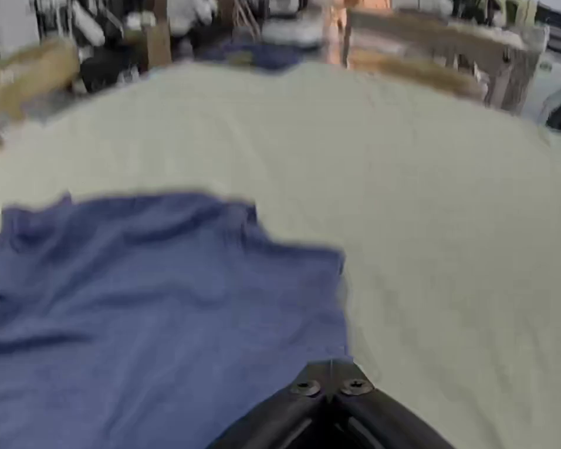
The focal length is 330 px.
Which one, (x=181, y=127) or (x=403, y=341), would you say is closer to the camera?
(x=403, y=341)

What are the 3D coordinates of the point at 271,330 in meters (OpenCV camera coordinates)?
(-0.008, 0.082, 0.251)

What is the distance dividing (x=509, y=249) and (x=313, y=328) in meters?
0.251

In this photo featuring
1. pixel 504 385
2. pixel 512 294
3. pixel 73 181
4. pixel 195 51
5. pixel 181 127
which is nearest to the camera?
pixel 504 385

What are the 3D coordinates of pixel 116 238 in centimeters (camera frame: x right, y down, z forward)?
(-16.6, 1.5, 31.4)

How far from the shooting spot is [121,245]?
1.021ft

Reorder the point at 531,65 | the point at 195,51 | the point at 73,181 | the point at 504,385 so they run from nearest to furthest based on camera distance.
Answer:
the point at 504,385 → the point at 73,181 → the point at 531,65 → the point at 195,51

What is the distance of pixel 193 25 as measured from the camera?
2962 mm

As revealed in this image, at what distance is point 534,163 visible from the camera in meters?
0.493

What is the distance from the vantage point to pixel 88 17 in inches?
77.82

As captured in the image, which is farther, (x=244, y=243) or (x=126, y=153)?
(x=126, y=153)

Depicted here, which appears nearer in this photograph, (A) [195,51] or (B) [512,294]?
(B) [512,294]

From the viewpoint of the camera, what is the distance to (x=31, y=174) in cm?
40.4

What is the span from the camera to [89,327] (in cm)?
24.3

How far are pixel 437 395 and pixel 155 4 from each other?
493.4cm

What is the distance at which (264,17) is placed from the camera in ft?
11.664

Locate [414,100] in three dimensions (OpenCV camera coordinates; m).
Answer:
(0.300, -0.285, 0.688)

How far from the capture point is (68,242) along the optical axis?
0.304 meters

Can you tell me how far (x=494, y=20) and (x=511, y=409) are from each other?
8.951 ft

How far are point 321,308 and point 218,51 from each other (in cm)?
78.8

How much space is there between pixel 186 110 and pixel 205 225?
0.315 metres

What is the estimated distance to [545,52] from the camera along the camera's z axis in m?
0.856
